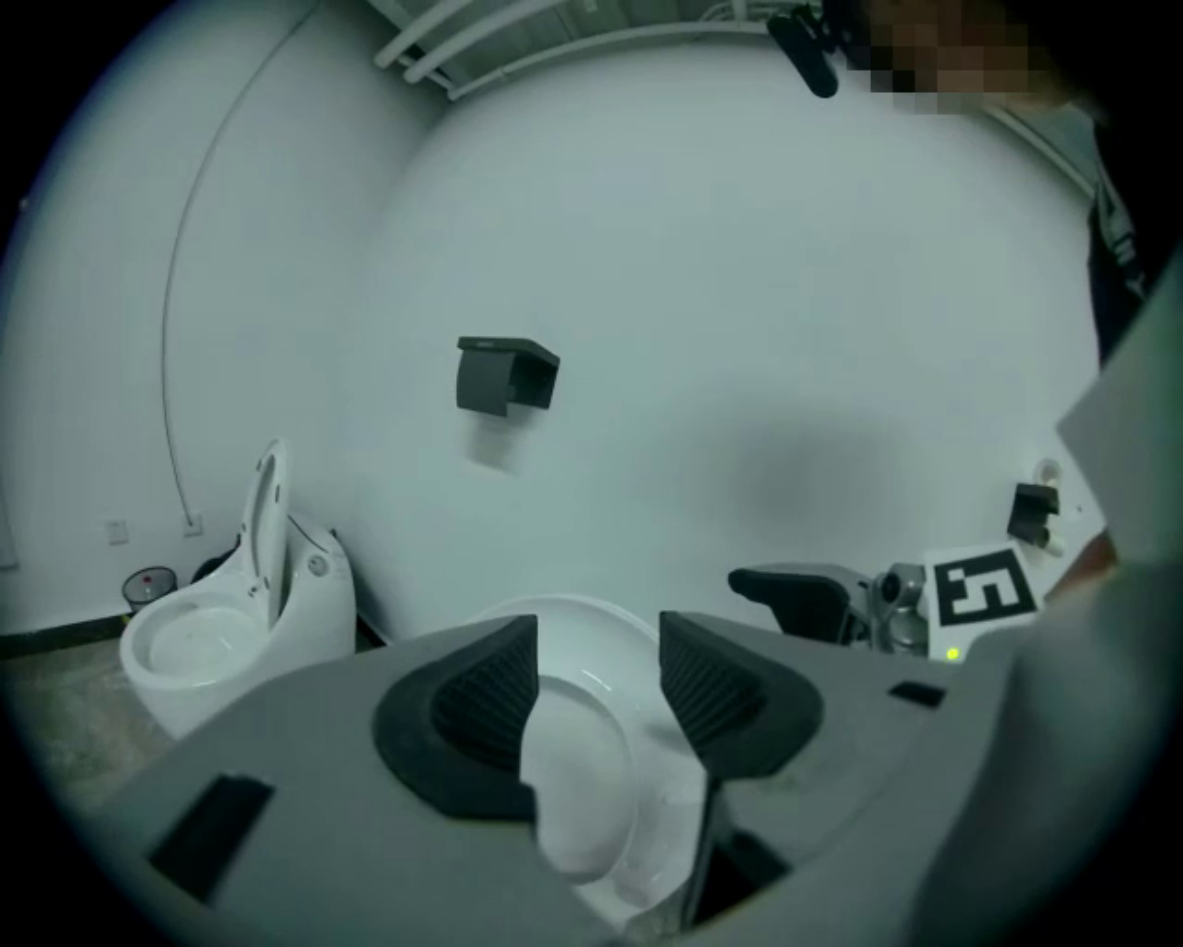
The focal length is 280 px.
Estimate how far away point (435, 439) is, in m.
0.66
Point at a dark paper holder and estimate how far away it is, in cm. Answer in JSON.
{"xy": [503, 372], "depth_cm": 45.0}
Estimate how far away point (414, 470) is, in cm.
69.7
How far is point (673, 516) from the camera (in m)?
0.47
